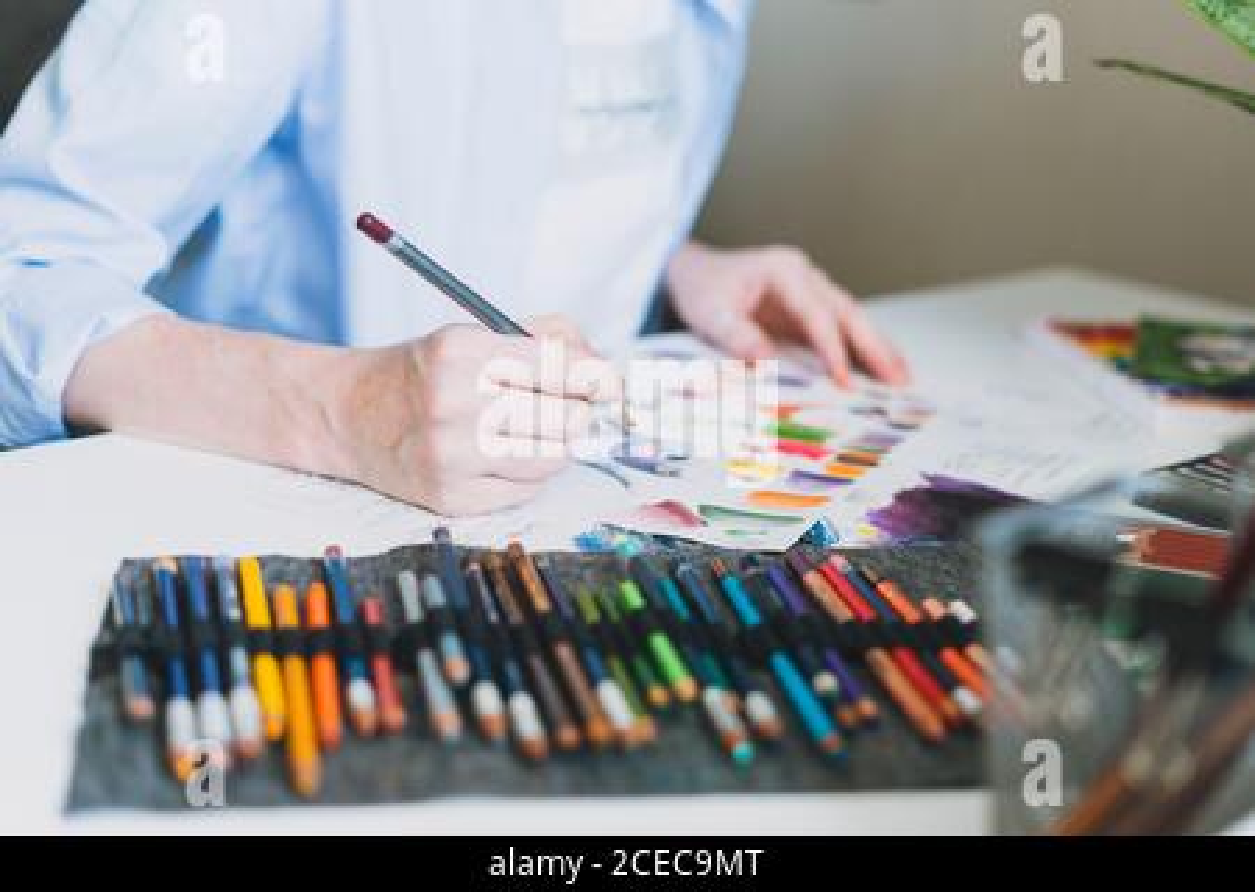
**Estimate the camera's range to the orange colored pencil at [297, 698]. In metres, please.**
1.33m

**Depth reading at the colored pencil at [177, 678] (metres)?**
1.34m

